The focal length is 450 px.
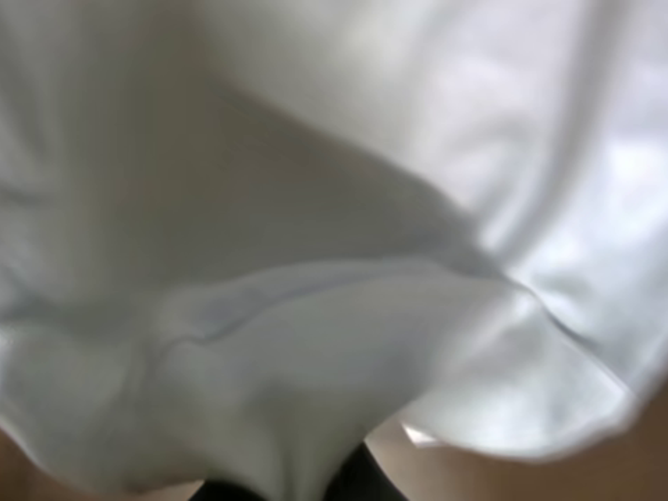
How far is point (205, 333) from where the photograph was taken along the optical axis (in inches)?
6.75

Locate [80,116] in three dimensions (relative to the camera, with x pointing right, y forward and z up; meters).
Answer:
(-0.089, 0.152, 0.047)

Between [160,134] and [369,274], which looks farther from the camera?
[369,274]

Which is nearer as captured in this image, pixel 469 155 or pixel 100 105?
pixel 100 105

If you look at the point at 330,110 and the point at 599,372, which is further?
the point at 599,372

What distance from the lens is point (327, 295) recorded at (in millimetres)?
181

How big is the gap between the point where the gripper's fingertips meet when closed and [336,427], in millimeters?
23

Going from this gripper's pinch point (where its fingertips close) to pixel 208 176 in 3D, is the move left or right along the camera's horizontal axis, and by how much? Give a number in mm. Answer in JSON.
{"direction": "left", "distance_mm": 39}

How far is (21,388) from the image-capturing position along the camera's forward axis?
16.1 cm

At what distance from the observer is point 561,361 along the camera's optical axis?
0.211 meters

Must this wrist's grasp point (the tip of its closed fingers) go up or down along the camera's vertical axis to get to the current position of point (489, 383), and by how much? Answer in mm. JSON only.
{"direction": "down", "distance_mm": 25}

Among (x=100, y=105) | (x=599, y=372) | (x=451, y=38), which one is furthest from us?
(x=599, y=372)

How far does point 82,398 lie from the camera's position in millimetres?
166

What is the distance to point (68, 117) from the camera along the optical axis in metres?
0.151

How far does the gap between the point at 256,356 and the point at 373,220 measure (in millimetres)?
71

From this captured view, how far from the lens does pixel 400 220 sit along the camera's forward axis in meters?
0.185

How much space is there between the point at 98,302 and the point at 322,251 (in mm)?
88

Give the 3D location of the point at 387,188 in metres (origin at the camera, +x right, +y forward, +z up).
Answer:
(0.021, 0.181, 0.024)

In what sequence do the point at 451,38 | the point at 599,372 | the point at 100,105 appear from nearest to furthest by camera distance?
the point at 100,105 → the point at 451,38 → the point at 599,372

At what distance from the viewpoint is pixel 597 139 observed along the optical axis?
19.9cm

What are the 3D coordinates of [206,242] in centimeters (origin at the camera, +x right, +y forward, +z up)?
(-4.9, 17.0, 0.3)

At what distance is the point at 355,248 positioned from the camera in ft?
0.604

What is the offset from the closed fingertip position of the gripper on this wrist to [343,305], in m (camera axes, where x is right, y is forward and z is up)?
(0.012, 0.086, 0.012)

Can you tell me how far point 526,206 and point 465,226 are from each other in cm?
2.8

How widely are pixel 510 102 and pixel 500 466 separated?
0.159 meters

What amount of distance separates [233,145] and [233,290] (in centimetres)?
5.5

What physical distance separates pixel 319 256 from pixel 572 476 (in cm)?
16.0
